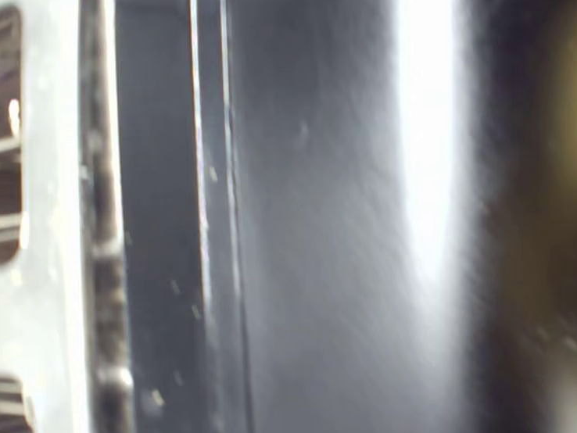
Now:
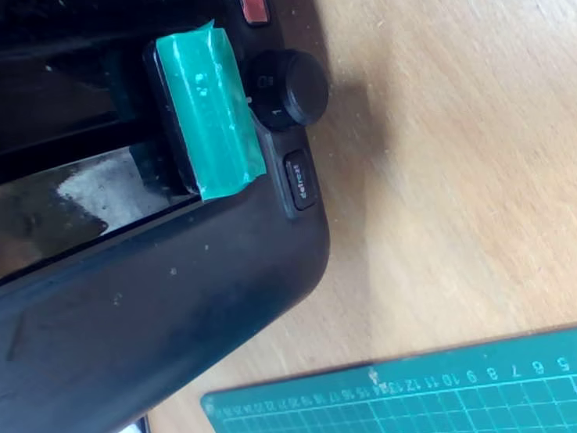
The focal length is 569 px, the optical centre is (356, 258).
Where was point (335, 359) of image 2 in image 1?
out of view
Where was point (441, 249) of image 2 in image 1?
out of view
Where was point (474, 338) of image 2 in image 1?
out of view
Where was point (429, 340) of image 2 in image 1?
out of view
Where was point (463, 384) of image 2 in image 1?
out of view
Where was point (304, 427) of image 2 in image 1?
out of view
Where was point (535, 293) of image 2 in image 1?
out of view
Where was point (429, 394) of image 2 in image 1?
out of view
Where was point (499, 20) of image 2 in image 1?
out of view
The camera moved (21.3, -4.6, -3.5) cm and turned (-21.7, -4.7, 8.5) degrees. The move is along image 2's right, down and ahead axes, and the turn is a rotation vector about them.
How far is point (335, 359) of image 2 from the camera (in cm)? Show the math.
Same point in image 1: out of view, so can't triangulate
Depth: about 41.3 cm
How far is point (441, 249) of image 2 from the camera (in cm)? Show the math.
Same point in image 1: out of view, so can't triangulate
Depth: about 32.8 cm
